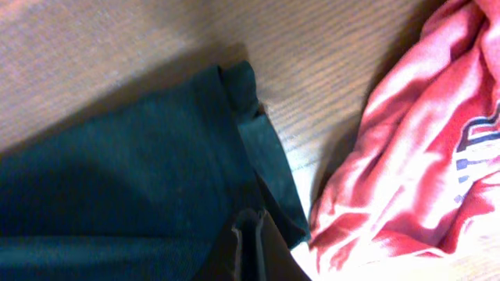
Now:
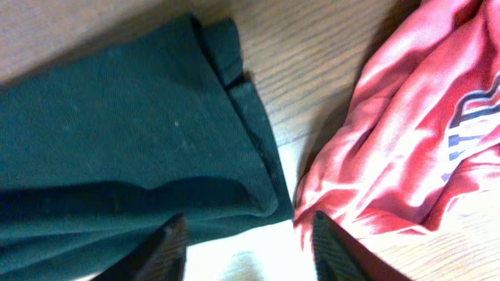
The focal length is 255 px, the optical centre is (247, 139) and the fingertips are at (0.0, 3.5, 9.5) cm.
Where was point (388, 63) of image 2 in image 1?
[392, 93]
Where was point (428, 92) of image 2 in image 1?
[432, 119]
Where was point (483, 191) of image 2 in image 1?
[499, 213]
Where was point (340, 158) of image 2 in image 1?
[351, 183]
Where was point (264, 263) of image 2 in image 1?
out of view
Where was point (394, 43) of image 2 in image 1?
[397, 75]
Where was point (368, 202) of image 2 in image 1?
[382, 225]
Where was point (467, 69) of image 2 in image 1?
[468, 97]
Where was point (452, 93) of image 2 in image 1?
[456, 119]
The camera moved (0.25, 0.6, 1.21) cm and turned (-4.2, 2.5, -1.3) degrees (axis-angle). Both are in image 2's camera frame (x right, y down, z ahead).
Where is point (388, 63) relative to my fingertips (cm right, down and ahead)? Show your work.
Match in image 1: (392, 93)
Lens distortion: small
With the camera's turn undone = (392, 93) rotated by (4.2, -2.5, 1.3) degrees = (381, 78)
Parallax in y = 78 - 63 = 15 px
Pixels from centre = 78 - 139 = -61 px
Depth = (focal length * move down - pixels from centre * move ahead) / parallax = (255 * 0.6 - (-61) * 1.21) / 15 = (153 - (-73.81)) / 15 = 226.81 / 15 = 15.1 cm
Right of the camera ~ 8.5 cm
Down from the camera ~ -4.5 cm
From the fingertips = (right, down, depth) - fingertips = (8.5, -4.5, 15.1) - (0.0, 3.5, 9.5) = (8.5, -8.0, 5.6) cm
Between the fingers? no
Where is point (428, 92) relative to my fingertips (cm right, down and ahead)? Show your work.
Match in image 1: (432, 119)
Lens distortion: small
With the camera's turn undone = (432, 119) rotated by (4.2, -2.5, 1.3) degrees = (417, 105)
Parallax in y = 105 - 92 = 13 px
Pixels from centre = 105 - 139 = -34 px
Depth = (focal length * move down - pixels from centre * move ahead) / parallax = (255 * 0.6 - (-34) * 1.21) / 13 = (153 - (-41.14)) / 13 = 194.14 / 13 = 14.9 cm
Right of the camera = (x - centre x) * depth / focal length = (428 - 247) * 14.9 / 255 = 10.6 cm
Down from the camera = (y - centre y) * depth / focal length = (92 - 139) * 14.9 / 255 = -2.7 cm
From the fingertips = (right, down, depth) - fingertips = (10.6, -2.7, 14.9) - (0.0, 3.5, 9.5) = (10.6, -6.2, 5.4) cm
Between the fingers? no
